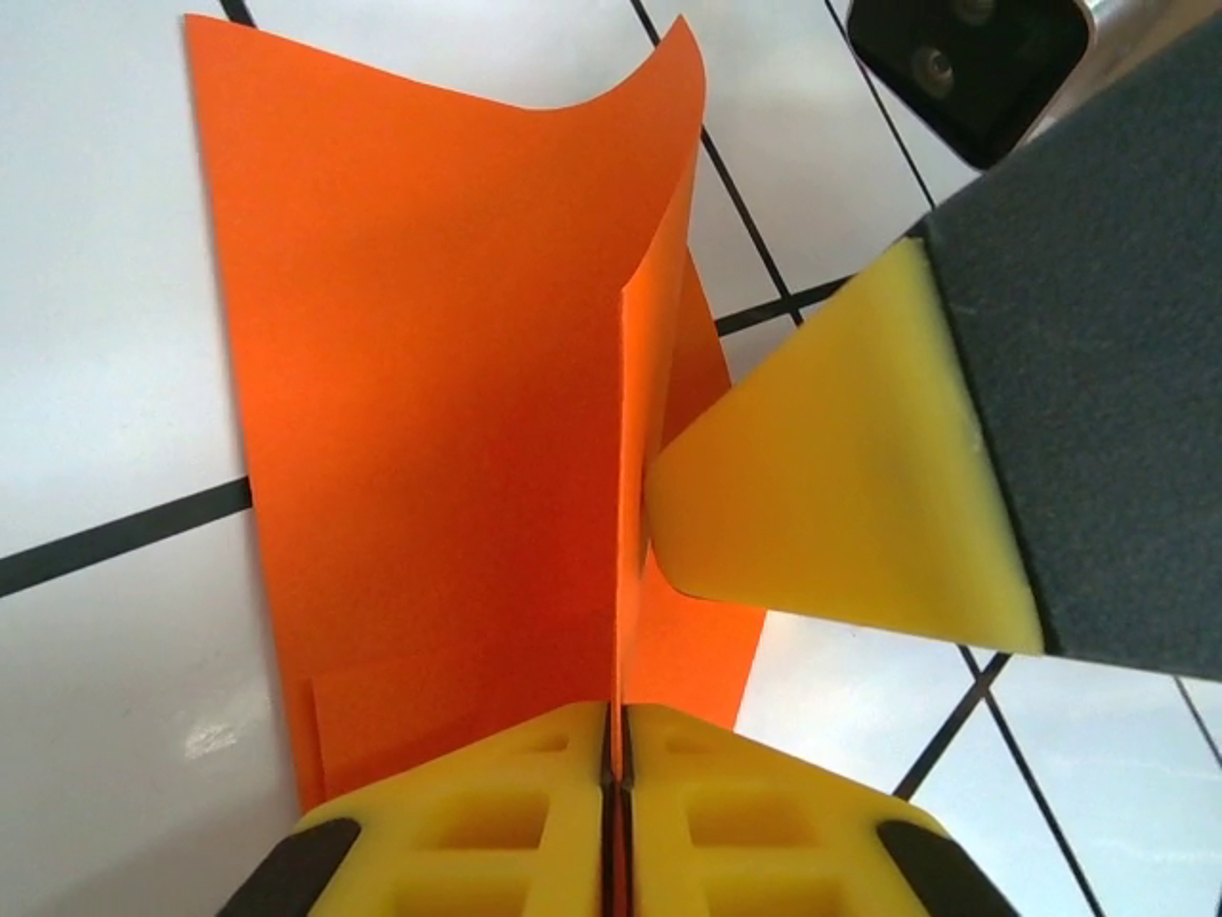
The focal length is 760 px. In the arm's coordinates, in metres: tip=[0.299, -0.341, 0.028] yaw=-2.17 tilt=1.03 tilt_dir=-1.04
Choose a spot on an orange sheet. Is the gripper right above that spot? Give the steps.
Orange sheet: pixel (464, 300)
Going straight down, the gripper lands at: (618, 738)
Offset right in the picture: about -0.020 m
Offset up in the picture: about 0.068 m
Picture right, in the arm's axes = (cos(yaw), sin(yaw)) = (cos(-2.17), sin(-2.17)) = (-0.564, -0.826)
Picture up, in the arm's axes = (-sin(yaw), cos(yaw)) = (0.826, -0.564)
Move = offset right * picture right + offset up * picture up = -0.020 * (-0.564, -0.826) + 0.068 * (0.826, -0.564) = (0.067, -0.022) m
New position = tip + move = (0.299, -0.341) + (0.067, -0.022) = (0.366, -0.363) m
Distance to move = sqrt(0.067^2 + (-0.022)^2) = 0.071 m
Lined up (within 0.02 m)? 0.071 >= 0.02, so no
